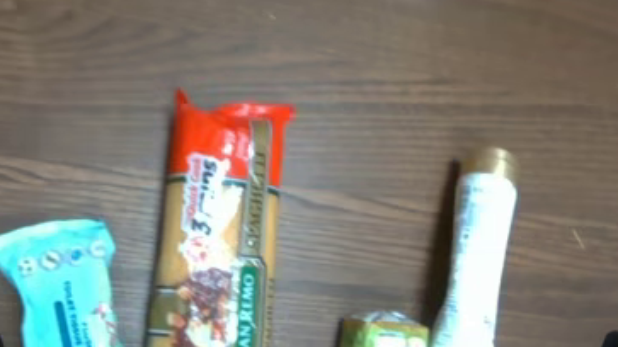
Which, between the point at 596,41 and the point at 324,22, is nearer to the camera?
the point at 324,22

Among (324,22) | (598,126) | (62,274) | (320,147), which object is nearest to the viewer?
(62,274)

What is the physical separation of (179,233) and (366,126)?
0.190 metres

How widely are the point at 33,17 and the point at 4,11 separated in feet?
0.067

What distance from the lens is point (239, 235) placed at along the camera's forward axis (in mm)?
380

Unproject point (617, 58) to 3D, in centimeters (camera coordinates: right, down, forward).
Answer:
(32.8, -12.3, 59.5)

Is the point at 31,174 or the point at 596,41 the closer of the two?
the point at 31,174

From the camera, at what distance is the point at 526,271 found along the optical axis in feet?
1.615

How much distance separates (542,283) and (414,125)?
0.180 metres

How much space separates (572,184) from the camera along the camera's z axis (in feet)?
1.747

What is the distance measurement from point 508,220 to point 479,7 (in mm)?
225

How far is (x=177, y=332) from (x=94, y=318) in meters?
0.052

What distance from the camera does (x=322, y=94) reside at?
0.468 m

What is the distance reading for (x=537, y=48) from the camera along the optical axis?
56.0 centimetres

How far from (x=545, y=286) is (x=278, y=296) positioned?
0.805ft

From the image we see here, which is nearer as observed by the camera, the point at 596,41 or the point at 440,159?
the point at 440,159

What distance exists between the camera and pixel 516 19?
56.1cm

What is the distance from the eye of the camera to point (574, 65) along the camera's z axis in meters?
0.572

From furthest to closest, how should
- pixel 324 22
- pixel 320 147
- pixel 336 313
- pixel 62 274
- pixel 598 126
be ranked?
pixel 598 126, pixel 324 22, pixel 320 147, pixel 336 313, pixel 62 274

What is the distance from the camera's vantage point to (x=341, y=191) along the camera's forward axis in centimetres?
45.3

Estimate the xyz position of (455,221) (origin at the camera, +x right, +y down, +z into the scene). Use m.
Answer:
(0.116, 0.038, 0.444)

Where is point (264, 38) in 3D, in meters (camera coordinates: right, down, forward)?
(-0.038, -0.114, 0.463)

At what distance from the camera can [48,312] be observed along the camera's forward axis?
1.091 ft
